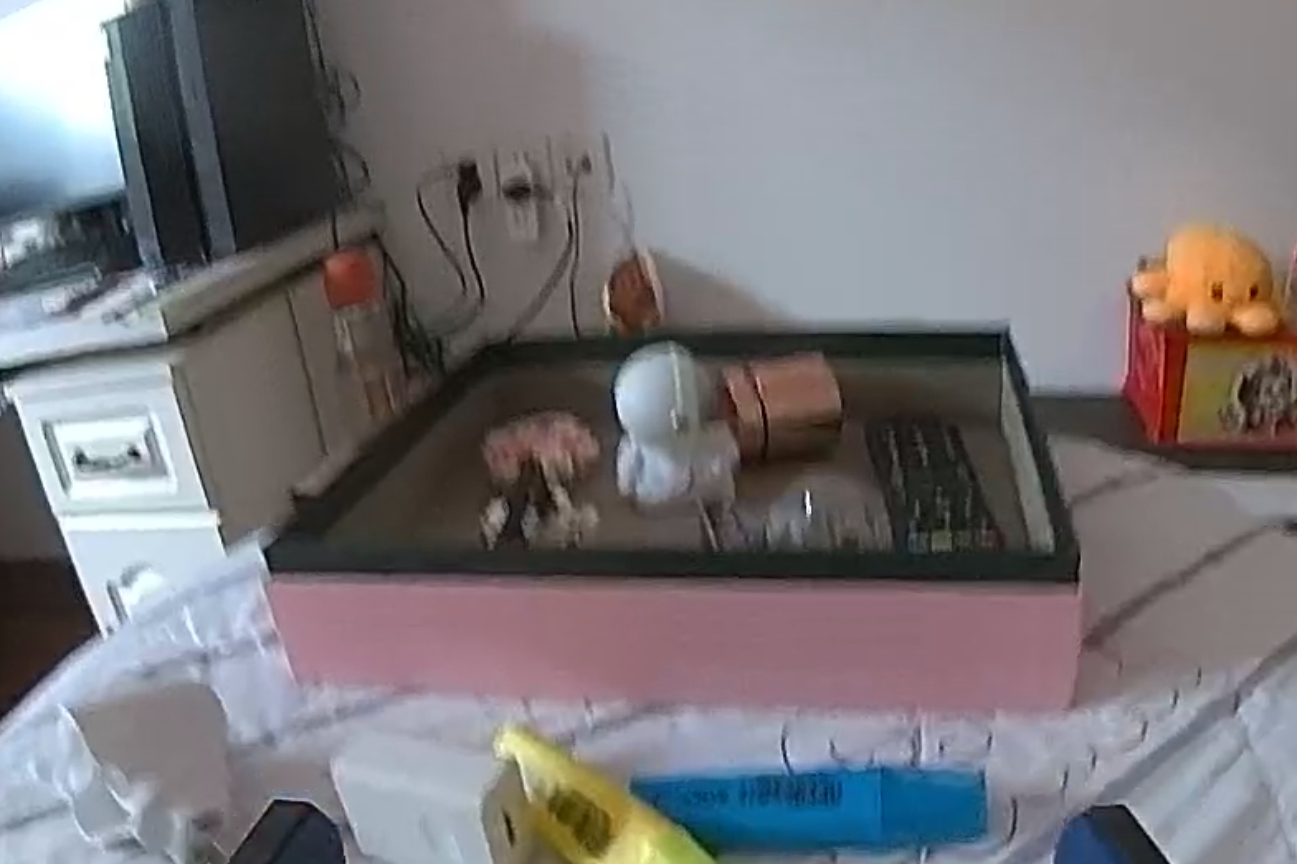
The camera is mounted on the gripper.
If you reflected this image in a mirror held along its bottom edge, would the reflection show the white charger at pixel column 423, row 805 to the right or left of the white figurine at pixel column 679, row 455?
left
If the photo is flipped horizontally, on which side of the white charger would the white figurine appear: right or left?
left
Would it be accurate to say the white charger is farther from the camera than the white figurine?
no
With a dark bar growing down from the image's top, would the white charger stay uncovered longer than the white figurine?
yes
